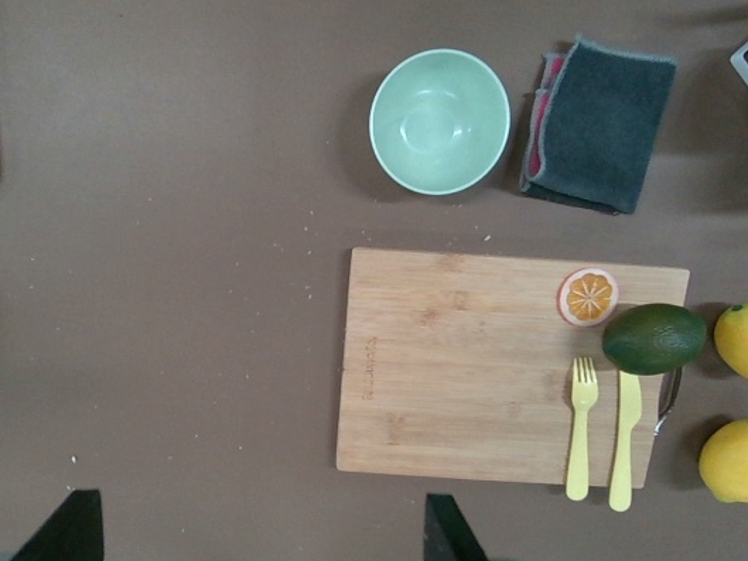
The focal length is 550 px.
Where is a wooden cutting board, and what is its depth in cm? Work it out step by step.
Position in the image: (502, 363)
Edge pixels: (504, 480), (519, 259)
Size in pixels = √((519 − 504)² + (480 − 259)²) = 222 px
Actual size ≈ 23.7 cm
Depth = focal length × actual size / size in pixels = 550 × 23.7 / 222 = 58.7 cm
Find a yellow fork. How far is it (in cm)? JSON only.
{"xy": [580, 427], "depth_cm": 56.1}
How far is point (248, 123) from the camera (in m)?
0.525
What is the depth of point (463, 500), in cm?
60.0
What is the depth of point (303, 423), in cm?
58.9
